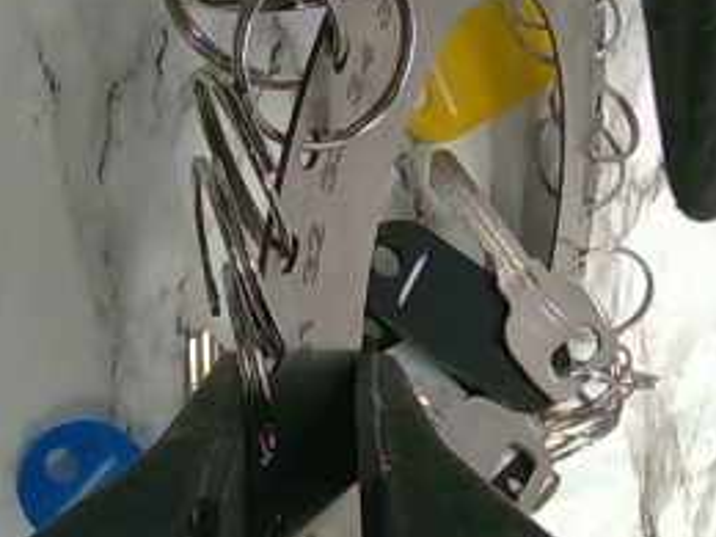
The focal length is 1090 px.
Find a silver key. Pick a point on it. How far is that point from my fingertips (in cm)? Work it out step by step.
Where the fingertips would meet: pixel (310, 377), depth: about 14.9 cm
Silver key: pixel (557, 331), depth: about 20.7 cm
Ahead = object depth - fingertip depth = 20.7 - 14.9 = 5.8 cm
Right of the fingertips: about 4.5 cm
Down from the fingertips: about -0.1 cm
Total distance = sqrt(ahead^2 + right^2 + down^2) = sqrt(5.8^2 + 4.5^2 + (-0.1)^2) = 7.3 cm
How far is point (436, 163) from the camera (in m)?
0.213
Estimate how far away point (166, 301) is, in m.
0.198
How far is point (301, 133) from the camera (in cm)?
11.3
